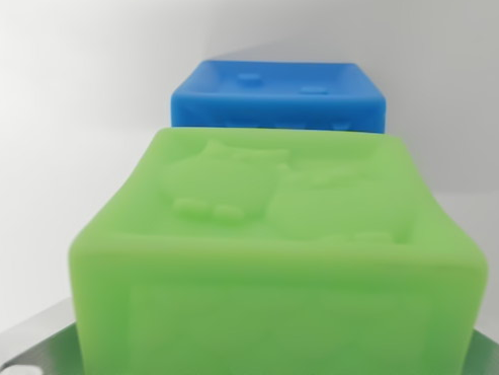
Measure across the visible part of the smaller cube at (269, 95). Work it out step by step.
Physical size: about 5.2 cm
Endpoints: (174, 92), (385, 99)
Size in the image = sqrt((385 - 174)^2 + (99 - 92)^2) = 211 px
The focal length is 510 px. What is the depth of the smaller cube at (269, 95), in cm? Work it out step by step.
Distance = focal length * physical size / size in the image = 510 * 5.2 / 211 = 12.6 cm
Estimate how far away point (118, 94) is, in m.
0.179
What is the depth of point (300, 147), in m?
0.099
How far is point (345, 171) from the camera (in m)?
0.091
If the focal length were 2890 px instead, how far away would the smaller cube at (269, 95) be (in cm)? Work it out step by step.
Distance = focal length * physical size / size in the image = 2890 * 5.2 / 211 = 71.2 cm
